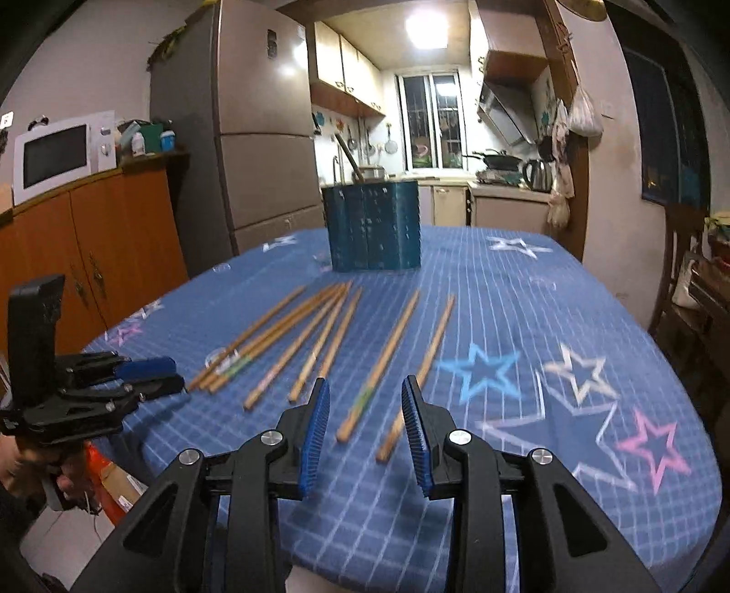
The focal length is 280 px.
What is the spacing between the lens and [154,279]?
79.6cm

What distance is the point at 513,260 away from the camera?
17.23 inches

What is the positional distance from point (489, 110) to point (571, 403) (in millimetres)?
2764

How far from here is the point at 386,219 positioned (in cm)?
38.9

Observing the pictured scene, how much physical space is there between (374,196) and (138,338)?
0.401 m

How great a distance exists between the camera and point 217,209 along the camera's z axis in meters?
0.853

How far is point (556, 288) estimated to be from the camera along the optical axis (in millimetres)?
325

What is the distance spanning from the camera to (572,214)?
1.046 metres

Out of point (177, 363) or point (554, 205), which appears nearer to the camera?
point (177, 363)

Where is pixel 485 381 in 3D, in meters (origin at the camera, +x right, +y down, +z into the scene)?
(0.092, 0.054, 0.194)

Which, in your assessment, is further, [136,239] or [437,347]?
[136,239]

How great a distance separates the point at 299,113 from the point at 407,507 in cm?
136.6

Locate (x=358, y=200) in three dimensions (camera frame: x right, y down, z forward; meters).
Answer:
(-0.007, -0.159, 0.384)

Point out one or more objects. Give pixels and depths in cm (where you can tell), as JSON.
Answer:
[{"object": "tall fridge", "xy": [269, 128], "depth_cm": 88.5}, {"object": "microwave", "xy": [59, 153]}]

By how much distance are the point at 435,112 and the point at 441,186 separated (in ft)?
3.704

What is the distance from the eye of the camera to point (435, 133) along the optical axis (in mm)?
2895

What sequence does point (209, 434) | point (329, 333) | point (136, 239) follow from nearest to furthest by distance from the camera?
point (209, 434), point (329, 333), point (136, 239)

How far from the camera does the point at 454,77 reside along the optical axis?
2.411 metres
